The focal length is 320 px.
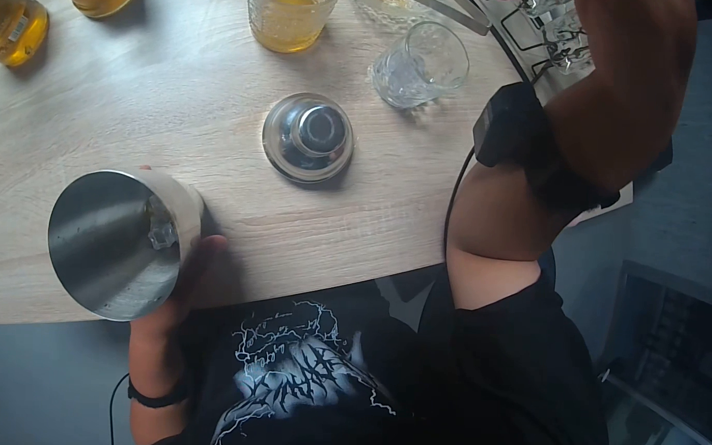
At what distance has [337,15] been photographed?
0.294 metres

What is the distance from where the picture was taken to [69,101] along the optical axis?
213mm

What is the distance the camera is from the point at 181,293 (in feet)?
0.749

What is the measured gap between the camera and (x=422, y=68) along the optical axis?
317mm

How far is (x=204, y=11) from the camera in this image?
0.823 ft

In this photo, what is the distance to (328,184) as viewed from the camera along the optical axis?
31.8 cm

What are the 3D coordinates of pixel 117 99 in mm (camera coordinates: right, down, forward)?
(-232, -128, 236)

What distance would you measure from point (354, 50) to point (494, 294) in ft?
0.905

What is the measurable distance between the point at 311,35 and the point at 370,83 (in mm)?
84

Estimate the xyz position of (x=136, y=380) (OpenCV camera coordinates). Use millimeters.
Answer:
(-224, 174, 249)

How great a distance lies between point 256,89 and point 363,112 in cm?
11.2

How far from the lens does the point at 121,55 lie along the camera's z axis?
22.9 centimetres

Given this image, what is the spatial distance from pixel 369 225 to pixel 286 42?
0.202m

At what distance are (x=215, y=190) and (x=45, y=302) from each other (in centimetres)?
25.9

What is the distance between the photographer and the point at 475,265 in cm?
29.2

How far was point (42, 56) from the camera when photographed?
0.188 metres

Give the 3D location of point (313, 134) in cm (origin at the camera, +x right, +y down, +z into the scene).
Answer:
(-3.0, -6.5, 22.8)
